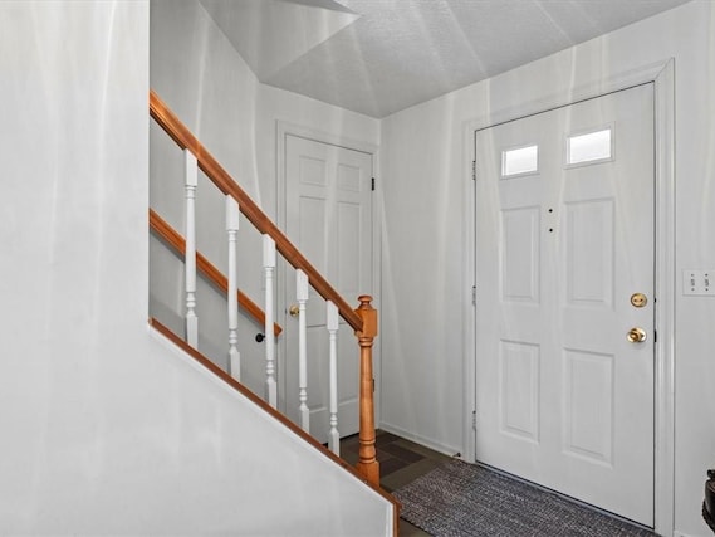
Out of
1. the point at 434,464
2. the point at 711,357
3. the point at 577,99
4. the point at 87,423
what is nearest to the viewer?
the point at 87,423

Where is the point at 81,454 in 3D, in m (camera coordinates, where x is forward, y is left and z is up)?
(1.21, 0.76, -0.51)

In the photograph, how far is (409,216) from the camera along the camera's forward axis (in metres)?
3.13

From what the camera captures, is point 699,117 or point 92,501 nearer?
point 92,501

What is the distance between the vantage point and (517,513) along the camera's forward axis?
222 cm

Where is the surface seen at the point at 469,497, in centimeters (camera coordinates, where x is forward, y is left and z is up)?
(237, -58, -119)

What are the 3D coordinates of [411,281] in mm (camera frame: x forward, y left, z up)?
(3135, -370, -86)

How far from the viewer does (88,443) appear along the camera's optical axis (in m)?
1.22

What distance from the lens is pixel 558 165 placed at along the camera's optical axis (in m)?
2.39

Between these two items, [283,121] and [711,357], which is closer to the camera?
[711,357]

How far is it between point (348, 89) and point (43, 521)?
2538 mm

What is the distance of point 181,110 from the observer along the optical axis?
233 cm

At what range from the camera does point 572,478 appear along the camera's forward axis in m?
2.36

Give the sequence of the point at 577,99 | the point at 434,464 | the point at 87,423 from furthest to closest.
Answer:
the point at 434,464, the point at 577,99, the point at 87,423

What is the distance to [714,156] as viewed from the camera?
1893 millimetres

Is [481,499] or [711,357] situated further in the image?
[481,499]

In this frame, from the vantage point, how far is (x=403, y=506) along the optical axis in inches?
90.4

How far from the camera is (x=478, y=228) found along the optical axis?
9.03ft

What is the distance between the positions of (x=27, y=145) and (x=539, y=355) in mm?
2414

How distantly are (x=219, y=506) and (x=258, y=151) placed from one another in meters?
1.91

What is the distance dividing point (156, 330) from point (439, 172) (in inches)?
82.9

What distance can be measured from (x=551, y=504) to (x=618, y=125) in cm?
189

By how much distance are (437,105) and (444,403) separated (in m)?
1.92
